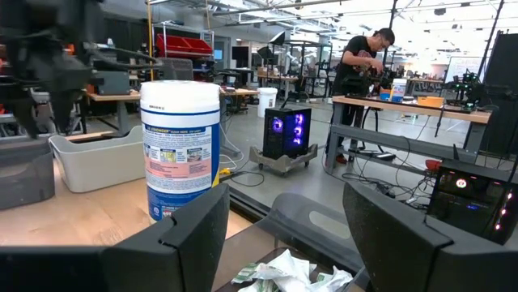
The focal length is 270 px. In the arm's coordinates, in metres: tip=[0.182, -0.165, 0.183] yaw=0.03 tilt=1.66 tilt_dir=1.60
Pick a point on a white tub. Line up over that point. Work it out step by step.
White tub: at (180, 146)
Spot straight below the gripper: below the picture
Offset right in the picture ≈ -0.111 m
Offset up in the picture ≈ 0.234 m
Picture right, in the arm's axes = (cos(yaw), sin(yaw)) = (cos(0.03), sin(0.03)) = (1.000, 0.030)
Picture up, in the arm's axes = (-sin(yaw), cos(yaw)) = (-0.030, 1.000)
Move = offset right × picture right + offset up × picture up = -0.111 × (1.000, 0.030) + 0.234 × (-0.030, 1.000) = (-0.118, 0.231) m
New position = tip + move = (0.182, -0.165) + (-0.118, 0.231) = (0.064, 0.066) m
Length of the move = √((-0.118)² + 0.231²) = 0.259 m
Lined up already (within 0.02 m)? 0.259 ≥ 0.02, so no
